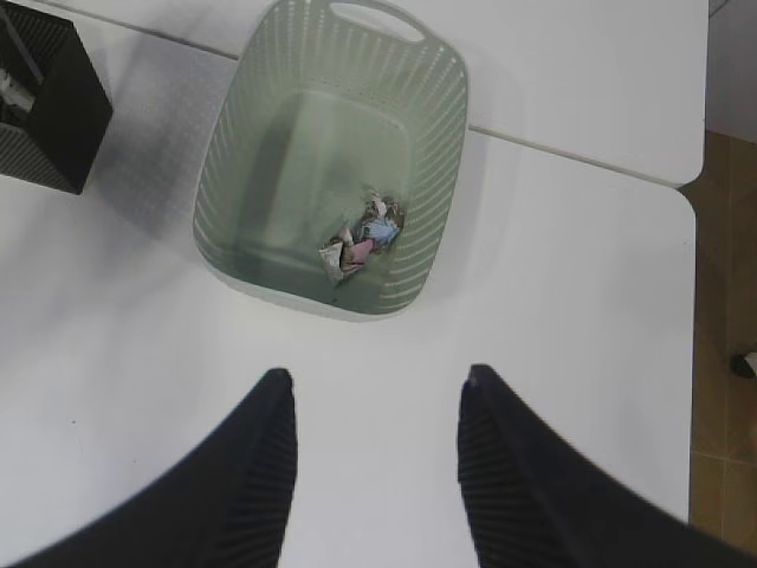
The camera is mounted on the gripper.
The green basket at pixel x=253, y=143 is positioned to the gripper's left.
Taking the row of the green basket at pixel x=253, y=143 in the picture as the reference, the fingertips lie below it.
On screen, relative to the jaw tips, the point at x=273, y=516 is lower.
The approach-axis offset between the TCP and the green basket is 347 millimeters.
